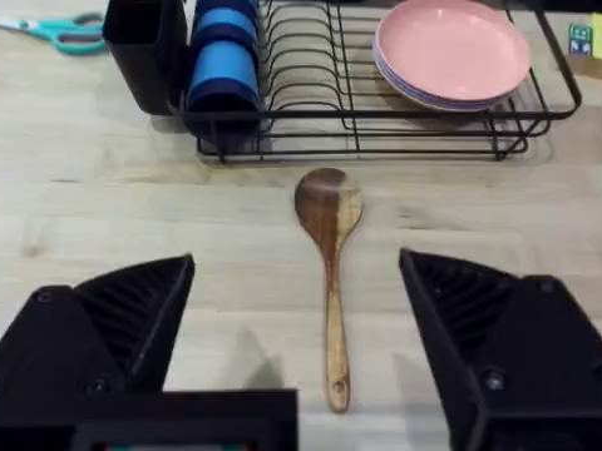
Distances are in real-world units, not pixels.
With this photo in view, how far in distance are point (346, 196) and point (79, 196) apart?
0.281 m

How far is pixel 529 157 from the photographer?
0.531 meters

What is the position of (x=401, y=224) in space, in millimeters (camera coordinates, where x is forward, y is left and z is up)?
(481, -105, 1)

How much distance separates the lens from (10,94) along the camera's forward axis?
0.538 m

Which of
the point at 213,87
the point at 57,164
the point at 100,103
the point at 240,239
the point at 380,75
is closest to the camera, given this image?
the point at 213,87

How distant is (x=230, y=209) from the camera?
0.479 m

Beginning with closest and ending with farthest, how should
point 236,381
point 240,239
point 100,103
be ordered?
point 236,381 → point 240,239 → point 100,103

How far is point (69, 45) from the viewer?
56.6 cm

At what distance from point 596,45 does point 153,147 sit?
55.9 cm

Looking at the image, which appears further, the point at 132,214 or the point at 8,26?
the point at 8,26

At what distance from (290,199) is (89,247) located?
0.682 ft

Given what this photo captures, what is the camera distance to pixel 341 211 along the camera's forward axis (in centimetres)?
47.3

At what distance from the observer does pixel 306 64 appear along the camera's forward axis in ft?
1.923

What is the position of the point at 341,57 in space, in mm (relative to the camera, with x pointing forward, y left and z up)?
(594, -53, 219)

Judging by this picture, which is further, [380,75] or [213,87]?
[380,75]

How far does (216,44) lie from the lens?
0.472m

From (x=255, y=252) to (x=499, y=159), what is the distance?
0.297 metres

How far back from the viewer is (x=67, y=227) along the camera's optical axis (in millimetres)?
461

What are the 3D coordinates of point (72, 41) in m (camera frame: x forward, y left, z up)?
(0.583, 0.296, 0.238)

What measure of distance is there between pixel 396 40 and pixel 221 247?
12.97 inches

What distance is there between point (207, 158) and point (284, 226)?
0.393 ft

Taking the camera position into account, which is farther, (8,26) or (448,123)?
(8,26)

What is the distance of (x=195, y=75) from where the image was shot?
45.8 centimetres
